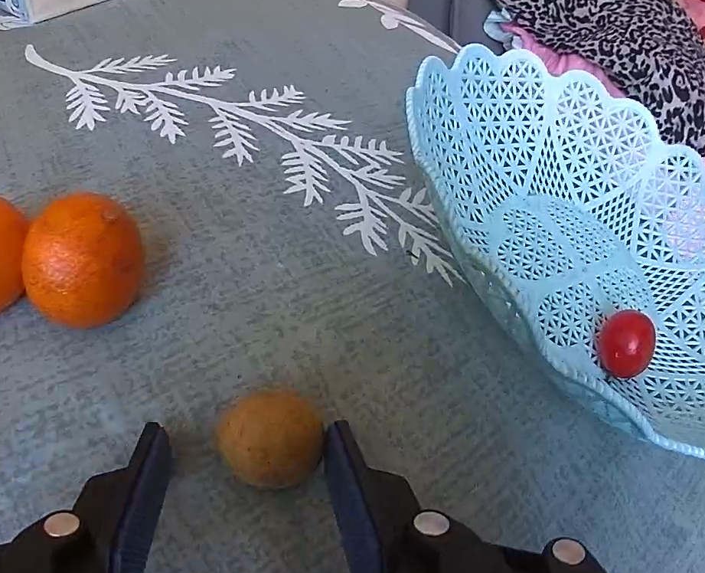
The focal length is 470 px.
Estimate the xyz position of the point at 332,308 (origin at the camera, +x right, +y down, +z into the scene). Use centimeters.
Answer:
(-0.7, 0.7, 16.1)

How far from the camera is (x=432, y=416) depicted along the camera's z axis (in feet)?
0.483

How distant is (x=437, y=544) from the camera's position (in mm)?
72

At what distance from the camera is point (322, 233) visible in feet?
0.600

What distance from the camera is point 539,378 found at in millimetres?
170

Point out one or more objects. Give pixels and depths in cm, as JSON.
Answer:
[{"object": "pale blue lattice basket", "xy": [557, 207], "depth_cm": 23.8}, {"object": "small brown fruit", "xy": [269, 437], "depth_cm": 10.8}, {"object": "bench", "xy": [251, 237], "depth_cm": 16.9}]

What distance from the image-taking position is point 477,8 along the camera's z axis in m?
1.262

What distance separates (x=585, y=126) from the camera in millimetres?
245

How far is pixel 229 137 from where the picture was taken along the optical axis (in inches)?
7.99

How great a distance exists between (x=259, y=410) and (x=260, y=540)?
3.5 centimetres

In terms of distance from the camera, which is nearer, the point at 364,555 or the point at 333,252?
the point at 364,555

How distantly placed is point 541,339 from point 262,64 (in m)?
0.222

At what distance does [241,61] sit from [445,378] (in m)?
0.210

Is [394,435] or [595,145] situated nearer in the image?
[394,435]

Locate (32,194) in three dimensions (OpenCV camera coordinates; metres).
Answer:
(-0.123, -0.039, 0.152)

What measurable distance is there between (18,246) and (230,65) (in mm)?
179

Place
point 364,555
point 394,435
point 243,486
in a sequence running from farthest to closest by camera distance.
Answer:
point 394,435 → point 243,486 → point 364,555

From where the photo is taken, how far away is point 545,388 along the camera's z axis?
0.168 meters
